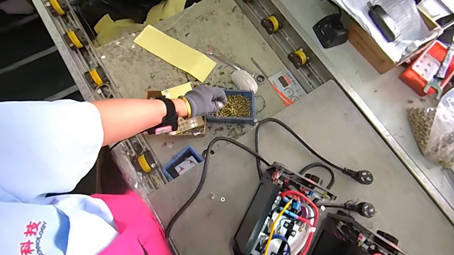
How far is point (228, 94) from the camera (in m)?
0.632
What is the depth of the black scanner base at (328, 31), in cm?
65.8
